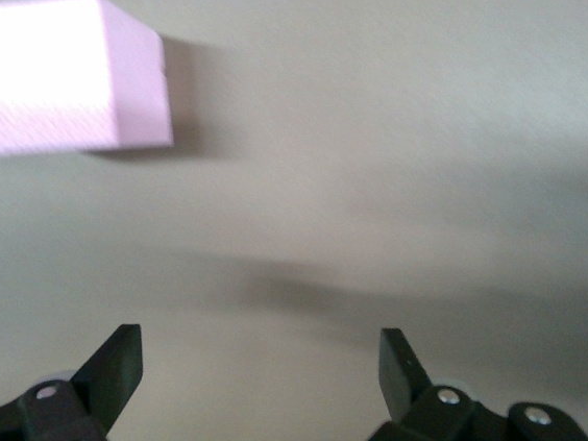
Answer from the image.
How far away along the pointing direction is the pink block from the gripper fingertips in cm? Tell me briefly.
0.9 cm ahead.
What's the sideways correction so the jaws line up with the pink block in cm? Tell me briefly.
My estimate is 7.9 cm left.
